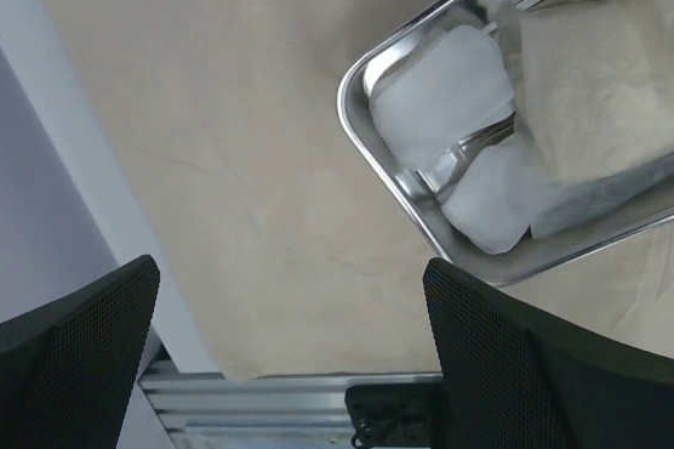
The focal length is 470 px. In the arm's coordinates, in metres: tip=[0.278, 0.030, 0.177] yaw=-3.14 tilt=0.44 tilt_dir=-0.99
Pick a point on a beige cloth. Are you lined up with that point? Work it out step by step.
Beige cloth: pixel (215, 22)
Where the gripper would land: (359, 110)
Offset right in the image ~ -0.089 m
Offset up in the image ~ 0.046 m
Image right, in the arm's axes = (cos(yaw), sin(yaw)) = (cos(-3.14), sin(-3.14)) = (-1.000, -0.002)
Image up, in the arm's axes = (-sin(yaw), cos(yaw)) = (0.002, -1.000)
Move = offset right * image right + offset up * image up = -0.089 * (-1.000, -0.002) + 0.046 * (0.002, -1.000) = (0.089, -0.046) m
Target = tip + move = (0.278, 0.030) + (0.089, -0.046) = (0.367, -0.016) m
Distance to move = sqrt(0.089**2 + (-0.046)**2) = 0.100 m
Lined up (within 0.02 m)? 0.100 >= 0.02, so no
